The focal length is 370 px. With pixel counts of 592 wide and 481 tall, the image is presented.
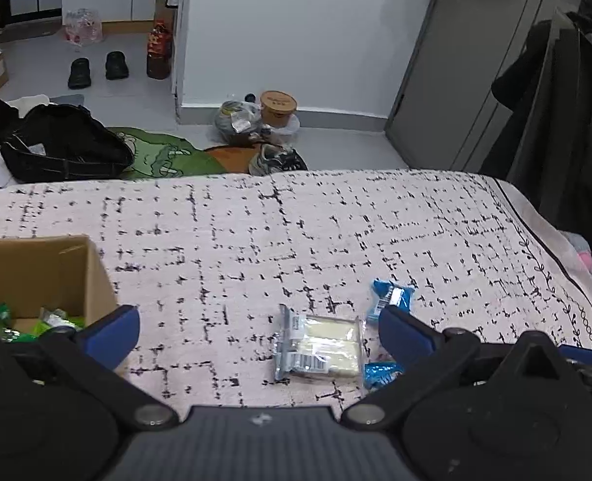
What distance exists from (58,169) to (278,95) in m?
0.83

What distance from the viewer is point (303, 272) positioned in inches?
14.54

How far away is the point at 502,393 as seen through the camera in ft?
0.20

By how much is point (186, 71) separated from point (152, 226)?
1039 millimetres

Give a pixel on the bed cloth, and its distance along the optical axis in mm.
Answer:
(314, 228), 412 mm

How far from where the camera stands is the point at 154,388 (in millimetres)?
259

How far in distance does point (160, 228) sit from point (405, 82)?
1.42m

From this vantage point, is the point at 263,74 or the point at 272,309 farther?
the point at 263,74

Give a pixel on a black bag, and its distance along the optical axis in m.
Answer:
[64,145], 0.814 m

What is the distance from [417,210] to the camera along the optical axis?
45.5 centimetres

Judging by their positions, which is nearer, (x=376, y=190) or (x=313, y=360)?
(x=313, y=360)

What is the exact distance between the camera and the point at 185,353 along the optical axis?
0.28 meters

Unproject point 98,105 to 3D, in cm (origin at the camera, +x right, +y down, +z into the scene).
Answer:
(-82.4, -56.8, 129.4)

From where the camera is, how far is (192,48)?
111.7 centimetres

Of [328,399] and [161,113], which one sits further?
[161,113]

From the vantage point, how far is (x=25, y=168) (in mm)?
724

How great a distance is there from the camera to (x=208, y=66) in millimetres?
1189

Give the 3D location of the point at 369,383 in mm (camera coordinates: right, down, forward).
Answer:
(65, 122, 292)

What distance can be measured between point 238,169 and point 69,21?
1669mm
